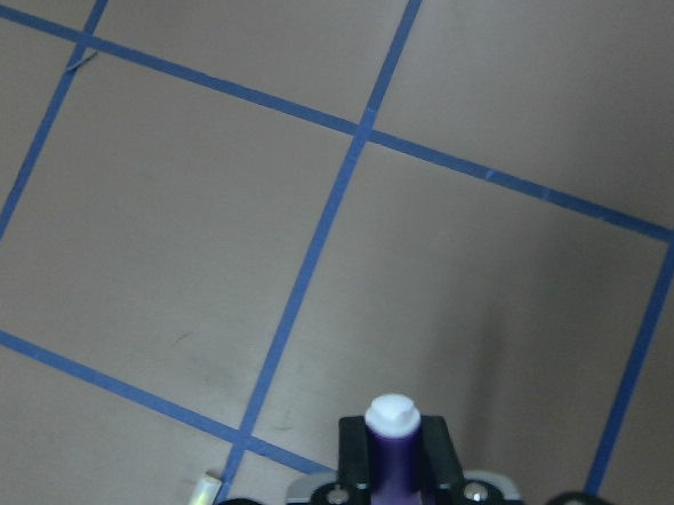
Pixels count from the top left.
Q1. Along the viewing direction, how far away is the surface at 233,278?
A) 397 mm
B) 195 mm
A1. A

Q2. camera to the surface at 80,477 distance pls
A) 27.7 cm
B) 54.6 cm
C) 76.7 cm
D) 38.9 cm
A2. D

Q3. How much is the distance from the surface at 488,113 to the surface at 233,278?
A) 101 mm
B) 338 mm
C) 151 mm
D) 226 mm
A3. D

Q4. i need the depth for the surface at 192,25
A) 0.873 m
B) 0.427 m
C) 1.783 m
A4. B

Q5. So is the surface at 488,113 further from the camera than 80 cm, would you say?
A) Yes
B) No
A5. B

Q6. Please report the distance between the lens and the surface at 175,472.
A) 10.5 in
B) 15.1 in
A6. B

